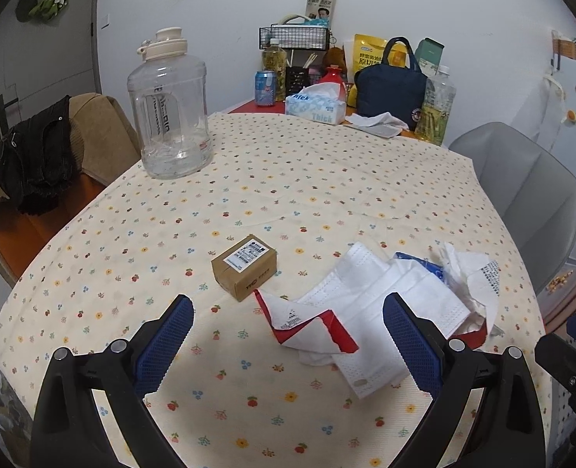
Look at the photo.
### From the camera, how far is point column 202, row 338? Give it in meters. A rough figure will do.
0.16 m

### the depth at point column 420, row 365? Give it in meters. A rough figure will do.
0.07 m

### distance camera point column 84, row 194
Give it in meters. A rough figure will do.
0.43 m

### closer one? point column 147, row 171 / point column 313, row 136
point column 147, row 171

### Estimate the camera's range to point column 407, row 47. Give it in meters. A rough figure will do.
0.53 m

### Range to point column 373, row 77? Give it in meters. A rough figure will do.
0.54 m

